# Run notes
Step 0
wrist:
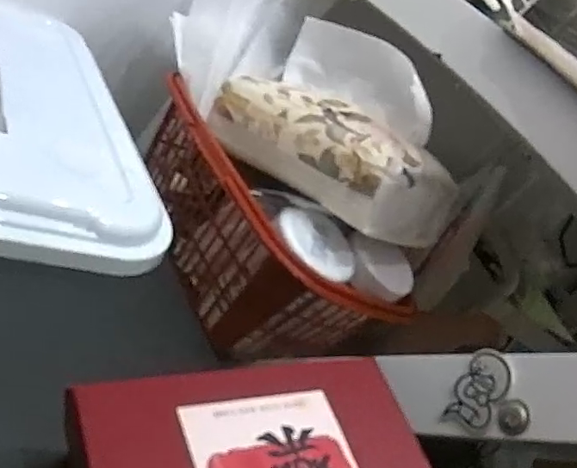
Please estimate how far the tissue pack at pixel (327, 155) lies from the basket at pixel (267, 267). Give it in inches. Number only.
3
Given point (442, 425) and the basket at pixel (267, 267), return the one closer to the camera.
point (442, 425)
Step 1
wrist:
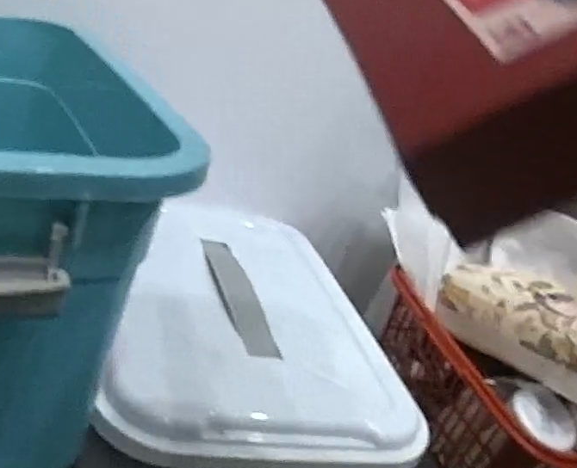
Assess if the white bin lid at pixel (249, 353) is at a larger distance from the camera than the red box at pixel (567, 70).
Yes.
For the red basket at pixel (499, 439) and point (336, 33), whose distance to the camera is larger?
point (336, 33)
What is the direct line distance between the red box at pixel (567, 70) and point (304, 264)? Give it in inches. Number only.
15
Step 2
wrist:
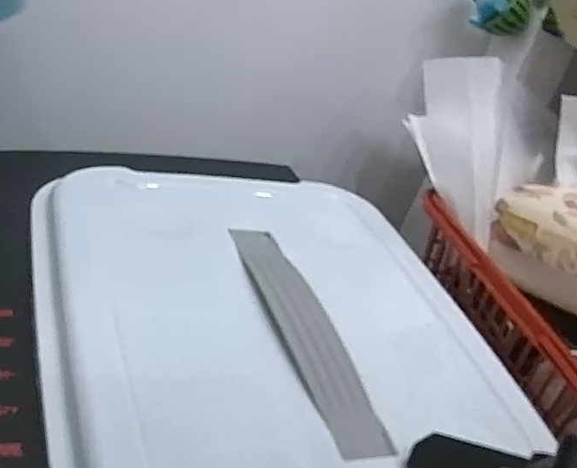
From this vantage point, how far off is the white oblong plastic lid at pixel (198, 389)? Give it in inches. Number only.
8
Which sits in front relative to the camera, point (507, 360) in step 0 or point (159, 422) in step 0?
point (159, 422) in step 0
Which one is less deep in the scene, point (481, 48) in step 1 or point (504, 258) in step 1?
point (481, 48) in step 1
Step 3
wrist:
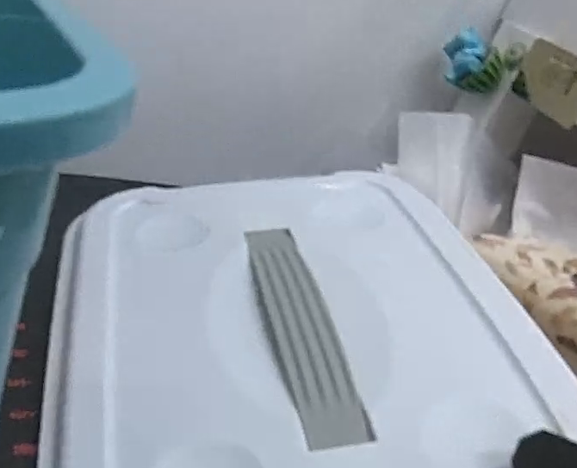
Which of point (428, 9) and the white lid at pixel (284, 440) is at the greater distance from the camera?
point (428, 9)
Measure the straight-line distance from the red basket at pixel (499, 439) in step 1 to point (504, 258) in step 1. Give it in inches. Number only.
6
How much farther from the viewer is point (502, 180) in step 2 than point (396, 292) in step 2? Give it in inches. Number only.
3
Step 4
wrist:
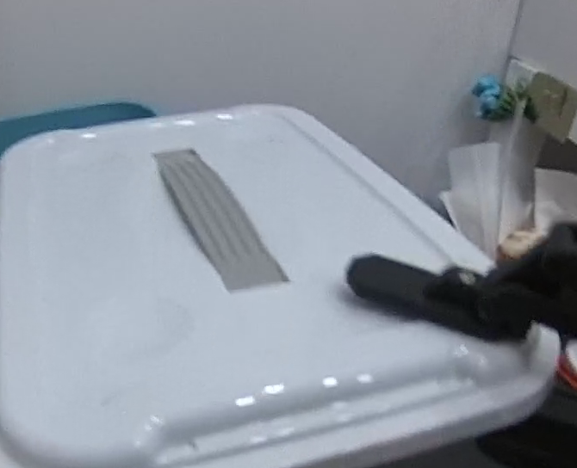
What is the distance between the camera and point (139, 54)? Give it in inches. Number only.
20
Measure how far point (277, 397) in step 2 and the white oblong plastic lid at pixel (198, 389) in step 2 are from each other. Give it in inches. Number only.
1
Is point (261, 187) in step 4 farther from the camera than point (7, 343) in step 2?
Yes.
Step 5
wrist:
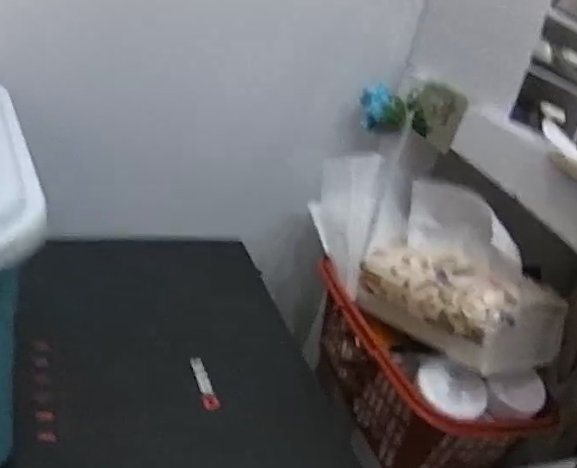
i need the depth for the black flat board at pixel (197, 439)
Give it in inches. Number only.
15
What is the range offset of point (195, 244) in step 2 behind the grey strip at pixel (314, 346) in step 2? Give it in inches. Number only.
2
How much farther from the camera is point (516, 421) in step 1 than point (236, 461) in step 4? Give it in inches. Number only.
8
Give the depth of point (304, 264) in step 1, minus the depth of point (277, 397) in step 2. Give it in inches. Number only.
11
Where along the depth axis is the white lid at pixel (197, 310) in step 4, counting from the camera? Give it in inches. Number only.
8
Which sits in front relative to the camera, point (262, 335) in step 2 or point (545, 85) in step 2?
point (262, 335) in step 2
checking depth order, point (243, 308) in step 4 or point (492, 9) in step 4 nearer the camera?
point (243, 308) in step 4
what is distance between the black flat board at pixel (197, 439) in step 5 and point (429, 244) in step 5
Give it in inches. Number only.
9
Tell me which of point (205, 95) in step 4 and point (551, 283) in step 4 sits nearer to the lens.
point (551, 283) in step 4
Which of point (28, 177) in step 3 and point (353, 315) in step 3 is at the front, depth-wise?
point (28, 177) in step 3
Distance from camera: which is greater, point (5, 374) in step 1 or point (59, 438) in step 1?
point (59, 438) in step 1
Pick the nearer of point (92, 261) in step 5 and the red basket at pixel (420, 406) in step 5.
red basket at pixel (420, 406) in step 5
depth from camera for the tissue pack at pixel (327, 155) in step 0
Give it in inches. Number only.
13
